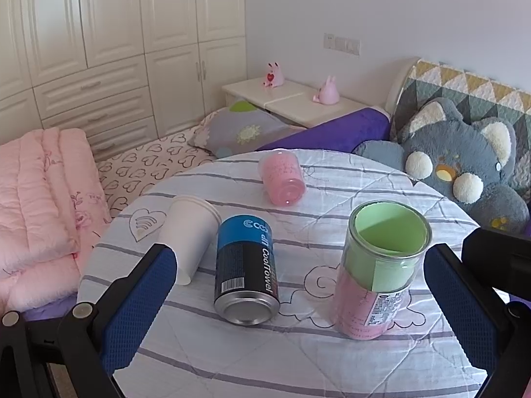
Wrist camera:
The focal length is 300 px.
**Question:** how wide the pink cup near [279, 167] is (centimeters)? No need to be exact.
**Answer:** About 6 centimeters across.

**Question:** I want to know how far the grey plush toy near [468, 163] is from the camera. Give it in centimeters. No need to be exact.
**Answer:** 79 centimeters.

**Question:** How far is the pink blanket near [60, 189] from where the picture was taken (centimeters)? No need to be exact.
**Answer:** 76 centimeters or so.

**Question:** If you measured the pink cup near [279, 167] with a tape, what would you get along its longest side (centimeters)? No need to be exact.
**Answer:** It's 8 centimeters long.

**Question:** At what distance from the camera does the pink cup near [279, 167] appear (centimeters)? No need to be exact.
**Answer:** The depth is 43 centimeters.

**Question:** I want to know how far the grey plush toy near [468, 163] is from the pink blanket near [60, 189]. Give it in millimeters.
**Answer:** That's roughly 1297 millimeters.

